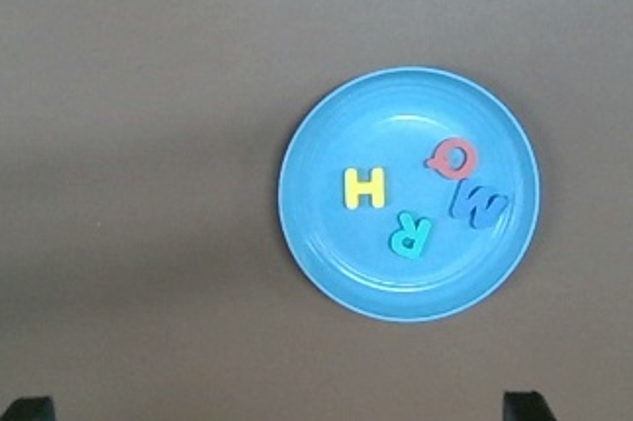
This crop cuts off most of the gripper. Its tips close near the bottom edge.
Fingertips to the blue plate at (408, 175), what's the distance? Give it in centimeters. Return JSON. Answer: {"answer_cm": 43.2}
